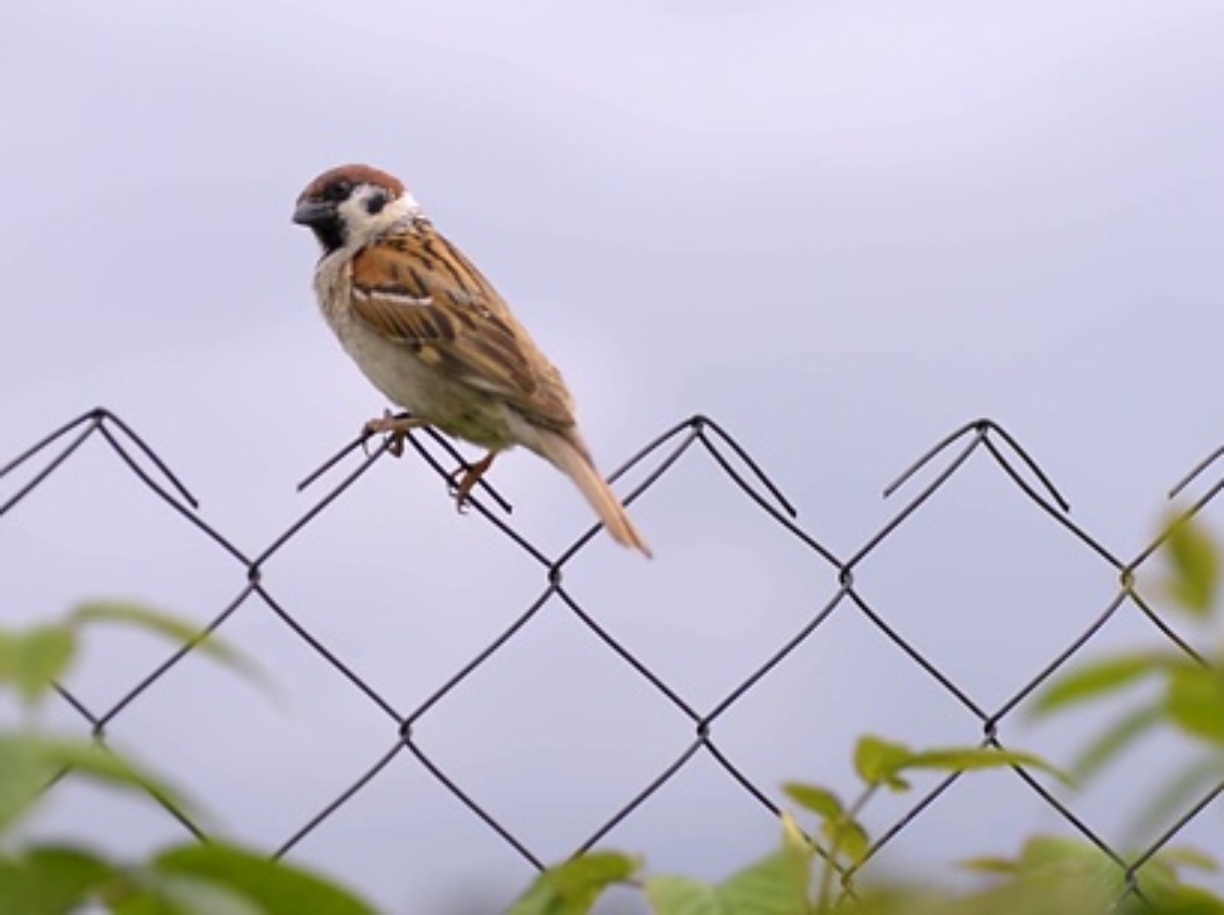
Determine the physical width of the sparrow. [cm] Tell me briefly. Approximately 4.9 centimeters.
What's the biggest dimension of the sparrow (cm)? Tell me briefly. 13.0 centimeters or so.
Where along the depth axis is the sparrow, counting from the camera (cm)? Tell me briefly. Depth: 92.9 centimeters.
